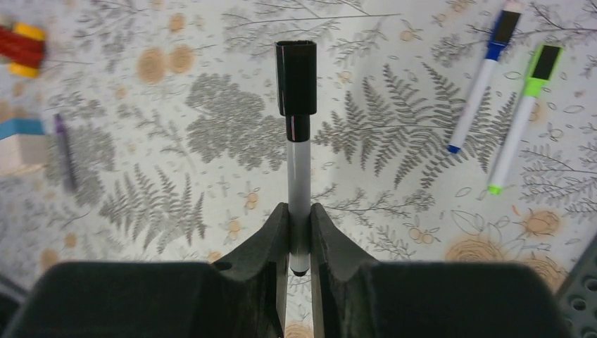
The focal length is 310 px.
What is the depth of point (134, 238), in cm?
35.1
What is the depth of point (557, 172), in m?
0.213
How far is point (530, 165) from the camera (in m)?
0.218
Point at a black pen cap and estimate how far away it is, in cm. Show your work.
Position in the image: (295, 52)
Opposite edges: (296, 41), (296, 115)
Apparent size = 115 - 41 = 74 px
True size ~ 2.4 cm
Depth = focal length * true size / apparent size = 310 * 2.4 / 74 = 10.1 cm
